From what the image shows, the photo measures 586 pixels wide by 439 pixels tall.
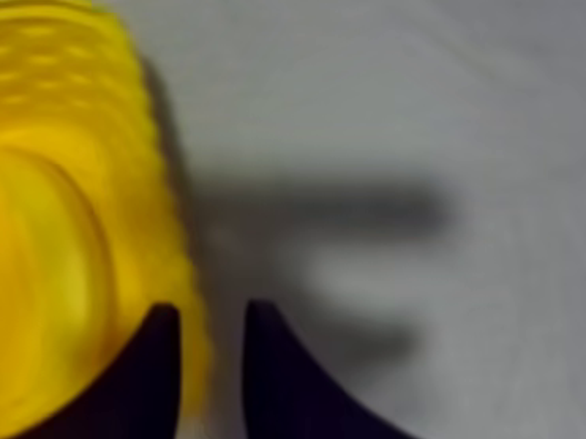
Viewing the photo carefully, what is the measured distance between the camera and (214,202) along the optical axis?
33.4cm

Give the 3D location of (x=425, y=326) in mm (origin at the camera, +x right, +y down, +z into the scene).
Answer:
(73, 58, 327)

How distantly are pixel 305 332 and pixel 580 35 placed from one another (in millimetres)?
277

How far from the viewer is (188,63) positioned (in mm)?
354

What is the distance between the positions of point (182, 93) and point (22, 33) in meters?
0.109

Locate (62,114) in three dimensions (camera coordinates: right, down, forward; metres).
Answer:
(-0.126, -0.058, 0.318)

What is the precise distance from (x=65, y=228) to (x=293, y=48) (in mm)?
170

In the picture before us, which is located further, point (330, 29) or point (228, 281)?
point (330, 29)

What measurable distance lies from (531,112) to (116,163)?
253 millimetres

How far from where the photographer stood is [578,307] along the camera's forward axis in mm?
336

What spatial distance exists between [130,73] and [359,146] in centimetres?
14.3

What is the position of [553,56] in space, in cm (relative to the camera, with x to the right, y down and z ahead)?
(17.7, -10.8, 37.6)

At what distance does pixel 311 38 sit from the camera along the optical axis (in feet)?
1.192

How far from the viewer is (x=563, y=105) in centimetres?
36.8

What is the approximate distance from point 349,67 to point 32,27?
186 millimetres

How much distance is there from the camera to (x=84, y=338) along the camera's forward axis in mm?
306

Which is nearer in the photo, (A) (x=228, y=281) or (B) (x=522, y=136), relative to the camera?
(A) (x=228, y=281)

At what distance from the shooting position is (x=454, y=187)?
0.348 metres

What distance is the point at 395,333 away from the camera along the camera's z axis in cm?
32.5

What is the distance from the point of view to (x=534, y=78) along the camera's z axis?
0.370 metres
